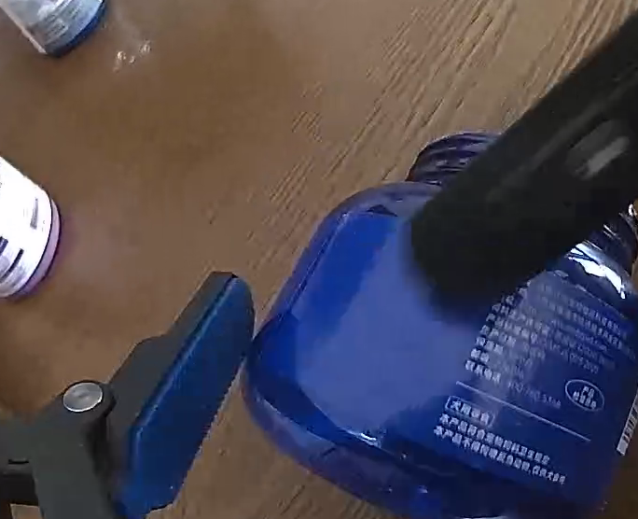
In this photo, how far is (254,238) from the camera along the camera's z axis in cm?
22.9

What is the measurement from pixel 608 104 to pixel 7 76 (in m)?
0.433

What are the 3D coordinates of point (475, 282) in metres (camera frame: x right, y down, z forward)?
(0.023, 0.004, 0.086)

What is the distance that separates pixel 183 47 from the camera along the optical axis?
29.8 cm

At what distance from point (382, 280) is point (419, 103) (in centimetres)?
13.8

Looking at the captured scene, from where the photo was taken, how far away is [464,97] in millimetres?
214

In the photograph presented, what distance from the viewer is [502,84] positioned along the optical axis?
0.688 ft

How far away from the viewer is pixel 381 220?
11.0 cm

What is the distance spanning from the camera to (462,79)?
0.218 metres

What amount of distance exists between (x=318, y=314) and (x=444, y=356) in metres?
0.025

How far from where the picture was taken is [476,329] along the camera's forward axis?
0.096 m

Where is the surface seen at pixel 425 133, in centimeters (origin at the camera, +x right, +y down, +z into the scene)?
(4.1, -4.9, 21.5)

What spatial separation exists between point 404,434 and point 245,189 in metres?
0.164

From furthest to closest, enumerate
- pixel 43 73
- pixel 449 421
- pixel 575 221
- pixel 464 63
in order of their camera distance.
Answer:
pixel 43 73
pixel 464 63
pixel 449 421
pixel 575 221

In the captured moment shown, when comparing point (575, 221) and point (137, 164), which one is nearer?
point (575, 221)

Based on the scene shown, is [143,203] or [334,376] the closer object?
[334,376]

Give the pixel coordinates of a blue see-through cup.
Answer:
(418, 370)

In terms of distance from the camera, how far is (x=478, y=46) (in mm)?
221
